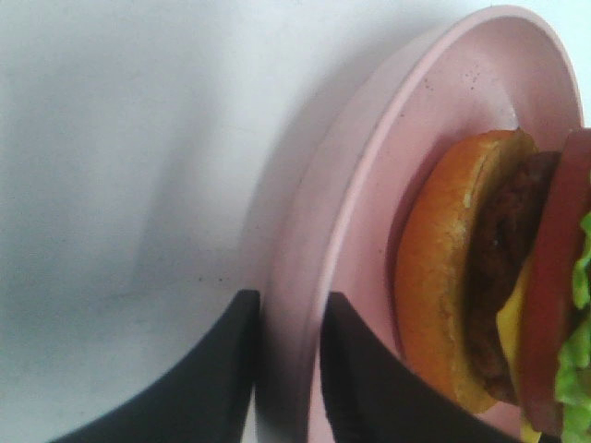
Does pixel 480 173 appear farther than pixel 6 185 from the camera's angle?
Yes

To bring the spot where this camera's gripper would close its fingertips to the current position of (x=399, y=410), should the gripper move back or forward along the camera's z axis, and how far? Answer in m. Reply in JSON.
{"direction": "back", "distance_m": 0.051}

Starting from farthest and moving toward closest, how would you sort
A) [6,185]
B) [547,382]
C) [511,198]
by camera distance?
[511,198] → [547,382] → [6,185]

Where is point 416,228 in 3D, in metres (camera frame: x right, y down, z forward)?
(0.039, 0.008, 0.149)

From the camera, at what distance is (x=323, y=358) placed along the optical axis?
0.108m

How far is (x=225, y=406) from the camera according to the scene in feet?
0.232

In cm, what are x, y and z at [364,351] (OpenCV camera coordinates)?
(1.3, 2.8, 8.8)

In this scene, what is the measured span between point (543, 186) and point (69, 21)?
0.435ft

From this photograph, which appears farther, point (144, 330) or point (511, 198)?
point (511, 198)

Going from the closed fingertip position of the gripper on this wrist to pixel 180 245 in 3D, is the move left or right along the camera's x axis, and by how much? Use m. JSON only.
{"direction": "left", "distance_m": 0.030}

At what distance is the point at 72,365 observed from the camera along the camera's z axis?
4.27 inches

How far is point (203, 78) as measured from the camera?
0.389ft

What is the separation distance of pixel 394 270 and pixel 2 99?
0.120 metres

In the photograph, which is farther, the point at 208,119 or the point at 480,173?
the point at 480,173

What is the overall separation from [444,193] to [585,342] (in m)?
0.056

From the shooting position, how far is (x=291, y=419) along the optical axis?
0.092 m

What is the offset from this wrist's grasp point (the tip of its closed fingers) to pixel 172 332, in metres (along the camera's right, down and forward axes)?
(-0.033, 0.003, 0.003)

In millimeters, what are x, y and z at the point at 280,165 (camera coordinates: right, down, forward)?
(-5, -12, 138)

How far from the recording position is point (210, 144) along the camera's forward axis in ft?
0.401

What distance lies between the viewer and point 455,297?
0.137 m

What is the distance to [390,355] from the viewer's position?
3.45 inches

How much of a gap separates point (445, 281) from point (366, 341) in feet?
0.180

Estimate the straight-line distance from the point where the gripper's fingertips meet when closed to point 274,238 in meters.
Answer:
0.030

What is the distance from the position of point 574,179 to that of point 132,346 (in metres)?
0.126

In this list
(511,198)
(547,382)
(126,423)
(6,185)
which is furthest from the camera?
(511,198)

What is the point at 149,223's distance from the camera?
115 millimetres
